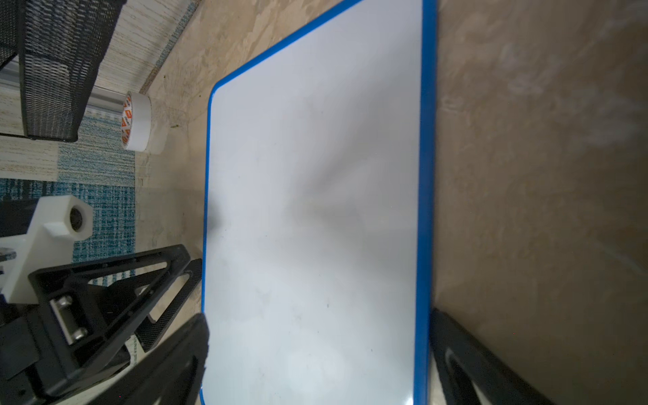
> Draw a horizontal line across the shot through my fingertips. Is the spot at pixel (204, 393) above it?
no
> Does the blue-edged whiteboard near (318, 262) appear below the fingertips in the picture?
no
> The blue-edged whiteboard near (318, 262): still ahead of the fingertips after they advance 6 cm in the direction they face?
no
